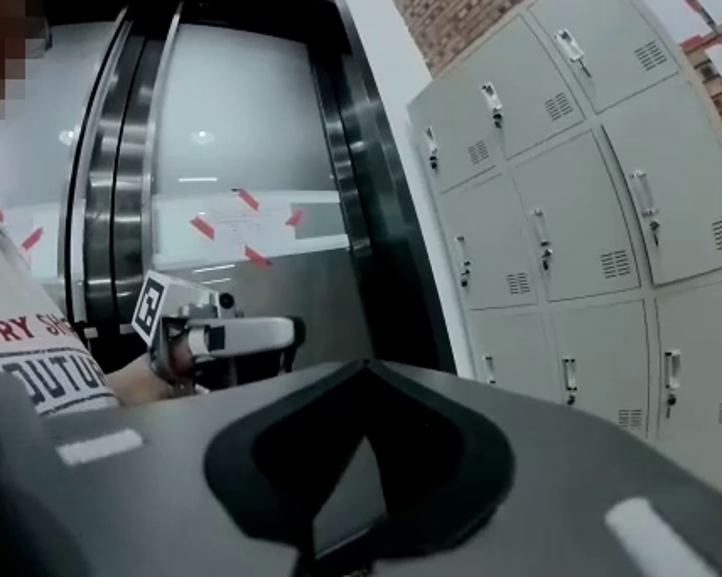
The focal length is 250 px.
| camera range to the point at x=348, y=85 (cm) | 92.8 |
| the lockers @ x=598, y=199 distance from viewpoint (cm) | 47.1 |
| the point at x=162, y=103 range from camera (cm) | 65.2 |
